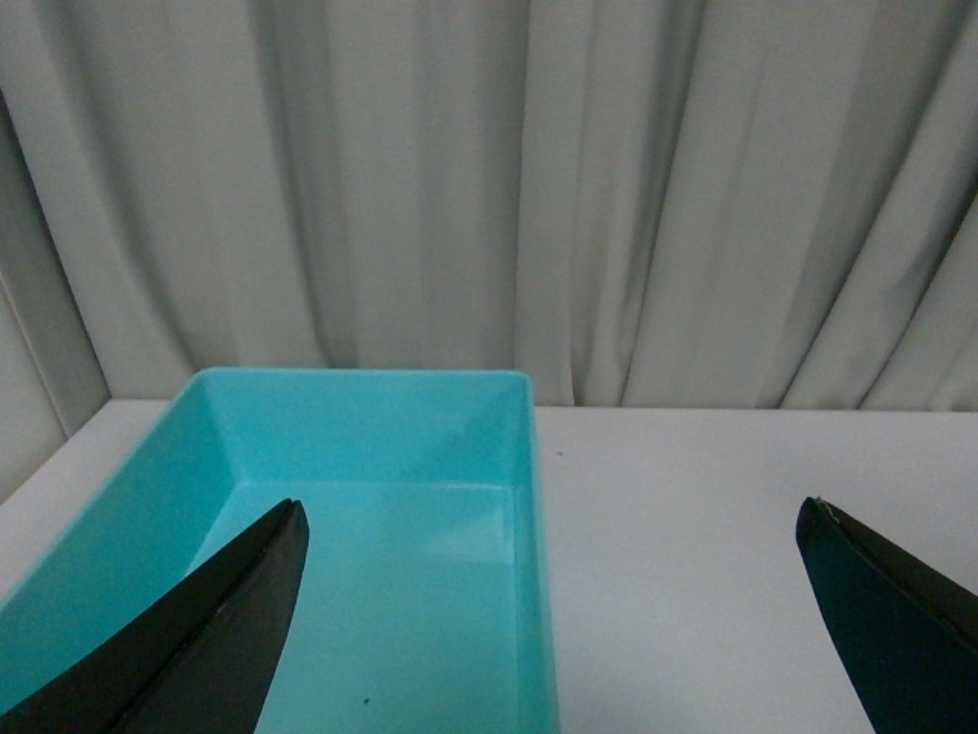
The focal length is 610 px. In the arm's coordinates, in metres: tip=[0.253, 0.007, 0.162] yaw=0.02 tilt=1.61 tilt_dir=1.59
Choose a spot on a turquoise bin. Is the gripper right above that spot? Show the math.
Turquoise bin: at (419, 633)
Where the gripper would land: below the image
Offset right in the image ≈ -0.044 m
Offset up in the image ≈ 0.174 m
Image right, in the arm's axes = (cos(yaw), sin(yaw)) = (cos(0.02), sin(0.02)) = (1.000, 0.020)
Image up, in the arm's axes = (-sin(yaw), cos(yaw)) = (-0.020, 1.000)
Move = offset right * image right + offset up * image up = -0.044 * (1.000, 0.020) + 0.174 * (-0.020, 1.000) = (-0.047, 0.173) m
Target = tip + move = (0.253, 0.007) + (-0.047, 0.173) = (0.206, 0.180) m
Length of the move = sqrt((-0.047)^2 + 0.173^2) = 0.179 m
Lined up (within 0.02 m)? 0.179 >= 0.02, so no
